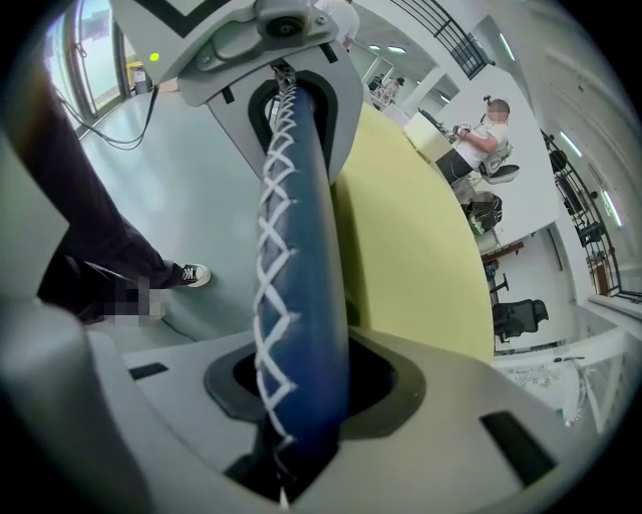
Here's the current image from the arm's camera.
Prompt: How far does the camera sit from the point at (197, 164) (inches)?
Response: approximately 34.9 inches

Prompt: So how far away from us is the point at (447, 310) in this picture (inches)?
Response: approximately 8.8 inches

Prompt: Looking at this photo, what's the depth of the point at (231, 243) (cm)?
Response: approximately 84.0 centimeters

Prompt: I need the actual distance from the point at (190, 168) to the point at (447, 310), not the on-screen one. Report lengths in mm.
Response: approximately 1555 millimeters

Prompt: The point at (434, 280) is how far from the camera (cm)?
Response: approximately 22.9 centimeters

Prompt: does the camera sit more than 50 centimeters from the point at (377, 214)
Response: no

